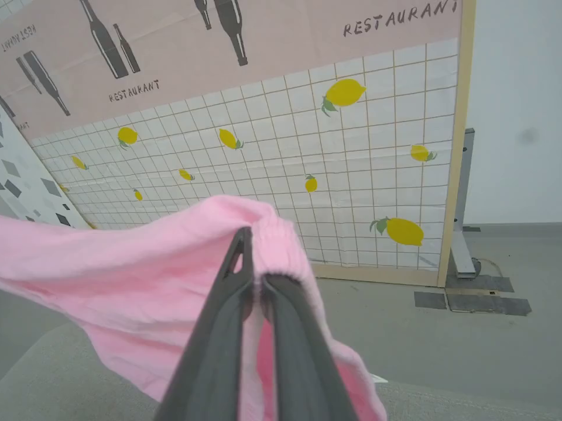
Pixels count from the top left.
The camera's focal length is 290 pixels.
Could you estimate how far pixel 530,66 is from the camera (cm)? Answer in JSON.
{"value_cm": 61.6}
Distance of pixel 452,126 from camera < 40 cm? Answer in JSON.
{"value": false}
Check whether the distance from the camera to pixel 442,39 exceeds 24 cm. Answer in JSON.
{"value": true}
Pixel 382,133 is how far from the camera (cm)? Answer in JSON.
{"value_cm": 59.5}
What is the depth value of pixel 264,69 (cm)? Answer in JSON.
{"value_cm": 57.6}
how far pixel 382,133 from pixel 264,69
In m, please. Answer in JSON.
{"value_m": 0.266}
